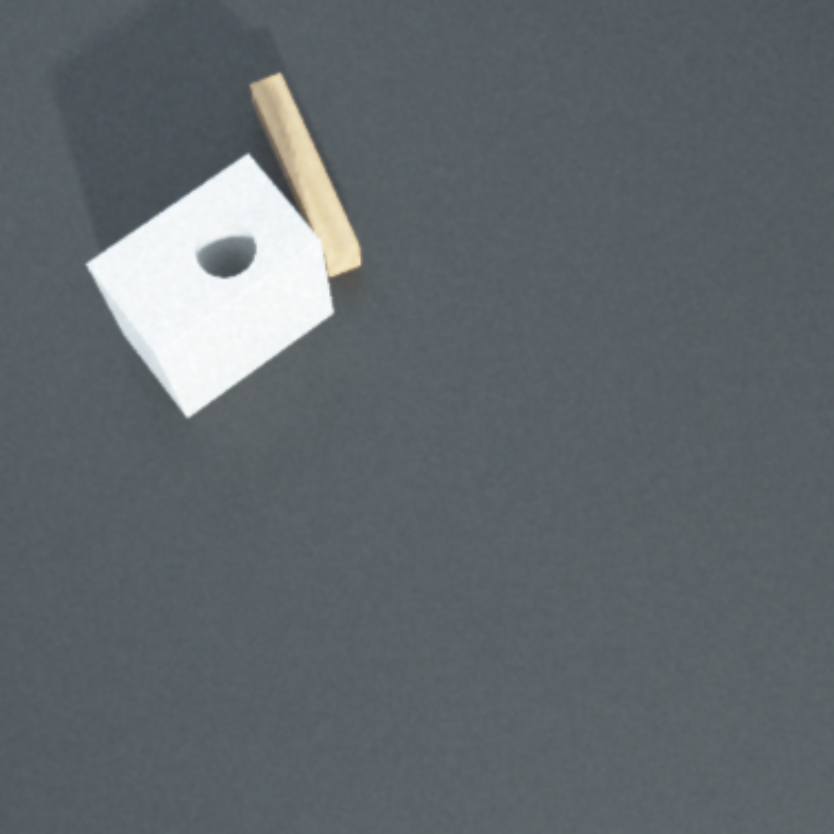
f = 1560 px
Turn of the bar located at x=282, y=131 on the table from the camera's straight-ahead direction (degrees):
21 degrees
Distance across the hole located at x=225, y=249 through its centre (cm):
2.1 cm
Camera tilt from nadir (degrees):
18 degrees
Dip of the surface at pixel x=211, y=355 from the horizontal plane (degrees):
90 degrees
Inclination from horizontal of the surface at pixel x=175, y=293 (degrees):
0 degrees
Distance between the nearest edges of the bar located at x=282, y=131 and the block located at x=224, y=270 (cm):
0.8 cm
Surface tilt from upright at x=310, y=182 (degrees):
89 degrees
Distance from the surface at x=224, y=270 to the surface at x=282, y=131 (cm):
6.5 cm
